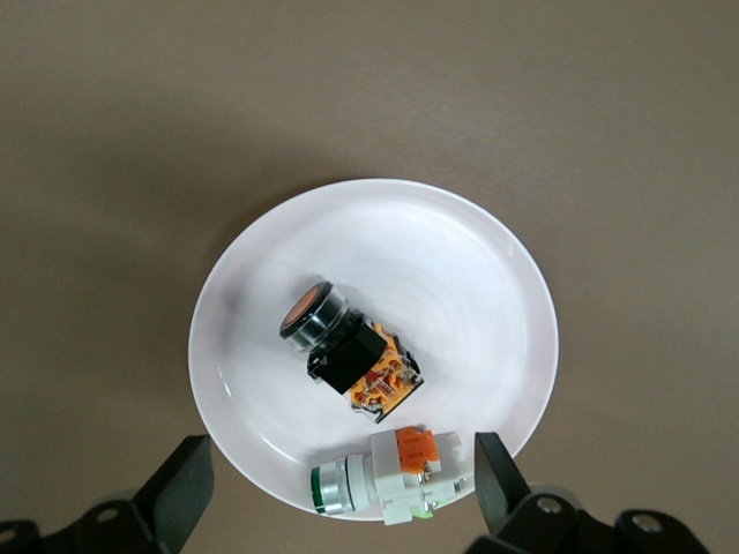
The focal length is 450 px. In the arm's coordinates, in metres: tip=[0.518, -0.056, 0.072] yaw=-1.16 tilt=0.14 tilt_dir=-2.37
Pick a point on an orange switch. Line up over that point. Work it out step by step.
Orange switch: pixel (346, 345)
Where the gripper would land: (343, 383)
Offset right in the image ≈ 0.003 m
Offset up in the image ≈ 0.018 m
Image right, in the arm's axes = (cos(yaw), sin(yaw)) = (cos(-1.16), sin(-1.16)) = (0.399, -0.917)
Image up, in the arm's axes = (-sin(yaw), cos(yaw)) = (0.917, 0.399)
Move = offset right × image right + offset up × image up = 0.003 × (0.399, -0.917) + 0.018 × (0.917, 0.399) = (0.018, 0.004) m
Goal = tip + move = (0.518, -0.056) + (0.018, 0.004) = (0.536, -0.052) m
Distance to move = √(0.018² + 0.004²) = 0.018 m
Lined up before moving (within 0.02 m)? 0.018 < 0.02, so yes
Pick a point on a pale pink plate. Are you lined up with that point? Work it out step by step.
Pale pink plate: pixel (462, 289)
Where the gripper would land: (343, 383)
Offset right in the image ≈ 0.062 m
Offset up in the image ≈ 0.036 m
Image right, in the arm's axes = (cos(yaw), sin(yaw)) = (cos(-1.16), sin(-1.16)) = (0.399, -0.917)
Image up, in the arm's axes = (-sin(yaw), cos(yaw)) = (0.917, 0.399)
Move = offset right × image right + offset up × image up = 0.062 × (0.399, -0.917) + 0.036 × (0.917, 0.399) = (0.058, -0.042) m
Goal = tip + move = (0.518, -0.056) + (0.058, -0.042) = (0.576, -0.098) m
Distance to move = √(0.058² + (-0.042)²) = 0.072 m
Lined up (within 0.02 m)? 0.072 ≥ 0.02, so no
